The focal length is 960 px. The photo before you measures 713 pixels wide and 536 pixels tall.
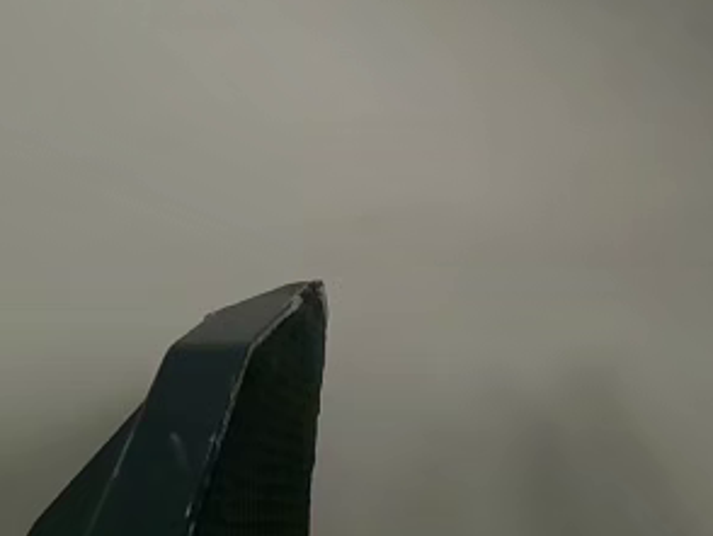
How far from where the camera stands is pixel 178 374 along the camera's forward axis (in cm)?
7.7

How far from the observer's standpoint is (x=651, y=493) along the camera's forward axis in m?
0.118

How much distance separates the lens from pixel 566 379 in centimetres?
13.0

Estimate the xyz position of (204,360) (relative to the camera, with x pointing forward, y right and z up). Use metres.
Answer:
(0.078, -0.012, -0.007)

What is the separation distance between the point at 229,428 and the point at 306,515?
2.6 centimetres

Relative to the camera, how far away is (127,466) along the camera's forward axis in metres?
0.070

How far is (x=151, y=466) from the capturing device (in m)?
0.069

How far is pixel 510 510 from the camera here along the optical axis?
0.118 meters

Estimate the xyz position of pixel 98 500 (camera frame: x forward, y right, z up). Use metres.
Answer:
(0.068, -0.018, -0.016)

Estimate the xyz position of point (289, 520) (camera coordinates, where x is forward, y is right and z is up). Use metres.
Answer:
(0.085, -0.006, -0.022)

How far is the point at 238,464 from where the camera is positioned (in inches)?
2.87

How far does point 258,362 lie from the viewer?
0.080 m

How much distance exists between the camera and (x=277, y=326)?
86mm

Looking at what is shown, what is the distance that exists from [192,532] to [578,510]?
6.6 centimetres
